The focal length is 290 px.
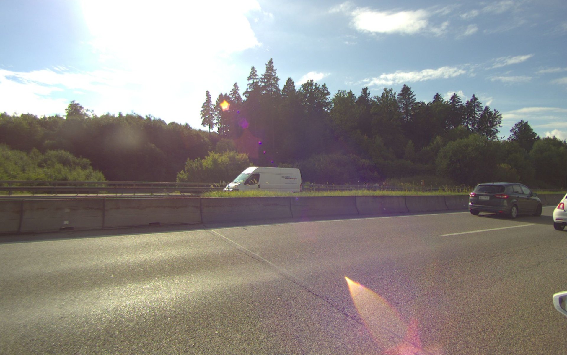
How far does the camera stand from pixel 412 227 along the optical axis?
9.51 meters

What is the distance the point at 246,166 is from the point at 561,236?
30439mm

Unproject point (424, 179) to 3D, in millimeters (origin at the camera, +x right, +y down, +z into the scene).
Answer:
(26013, -93, 54565)

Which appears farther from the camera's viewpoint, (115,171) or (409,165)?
(115,171)

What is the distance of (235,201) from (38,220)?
215 inches

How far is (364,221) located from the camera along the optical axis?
10820mm

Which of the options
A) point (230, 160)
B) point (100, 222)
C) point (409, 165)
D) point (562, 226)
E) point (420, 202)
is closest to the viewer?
point (100, 222)

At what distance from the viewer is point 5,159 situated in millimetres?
52598

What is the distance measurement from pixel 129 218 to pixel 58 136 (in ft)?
299

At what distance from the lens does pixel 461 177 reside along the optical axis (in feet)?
194

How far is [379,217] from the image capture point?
12138 mm

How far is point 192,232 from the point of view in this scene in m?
8.25

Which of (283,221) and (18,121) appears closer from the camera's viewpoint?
(283,221)

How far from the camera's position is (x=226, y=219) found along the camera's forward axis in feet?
32.8

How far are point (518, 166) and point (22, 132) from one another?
431ft

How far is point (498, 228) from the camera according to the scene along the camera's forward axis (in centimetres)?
976

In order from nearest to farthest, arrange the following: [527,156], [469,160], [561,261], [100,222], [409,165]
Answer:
[561,261] < [100,222] < [469,160] < [409,165] < [527,156]

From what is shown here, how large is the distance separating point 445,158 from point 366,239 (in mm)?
60721

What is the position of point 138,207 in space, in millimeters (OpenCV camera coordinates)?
(-4439, 817, 8787)

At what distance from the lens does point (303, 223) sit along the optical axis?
985 centimetres

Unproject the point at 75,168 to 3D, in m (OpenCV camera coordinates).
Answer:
(-42.75, -2.16, 59.13)

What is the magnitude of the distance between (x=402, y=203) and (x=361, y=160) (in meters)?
48.4

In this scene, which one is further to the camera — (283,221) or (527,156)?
(527,156)
